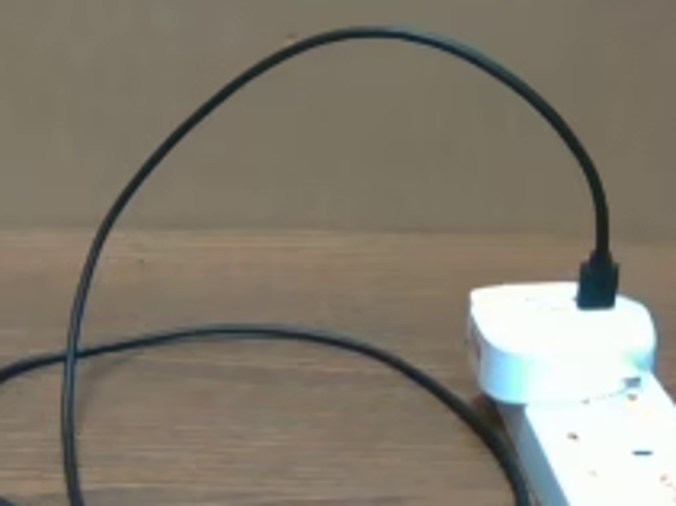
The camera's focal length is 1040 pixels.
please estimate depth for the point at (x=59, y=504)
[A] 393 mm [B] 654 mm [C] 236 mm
[A]
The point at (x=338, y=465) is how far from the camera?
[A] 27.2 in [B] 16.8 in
[B]
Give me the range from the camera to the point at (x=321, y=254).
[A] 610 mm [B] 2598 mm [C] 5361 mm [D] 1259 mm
[A]
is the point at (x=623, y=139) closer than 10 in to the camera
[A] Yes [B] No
[B]
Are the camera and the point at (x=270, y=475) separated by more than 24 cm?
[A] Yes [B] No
[A]
